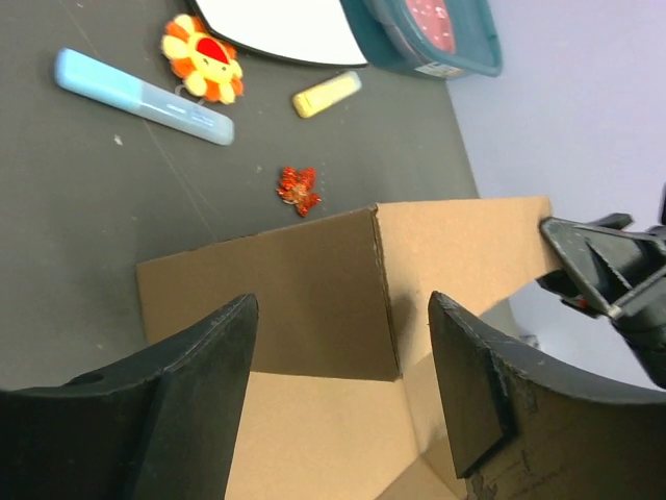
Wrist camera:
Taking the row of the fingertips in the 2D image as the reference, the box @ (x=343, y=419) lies below it.
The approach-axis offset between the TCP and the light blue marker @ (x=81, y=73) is 0.15 m.
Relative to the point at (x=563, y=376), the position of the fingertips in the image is higher.
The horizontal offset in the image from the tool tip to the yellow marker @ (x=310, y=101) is 0.03 m to the left.
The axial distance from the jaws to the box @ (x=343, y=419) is 0.04 m.
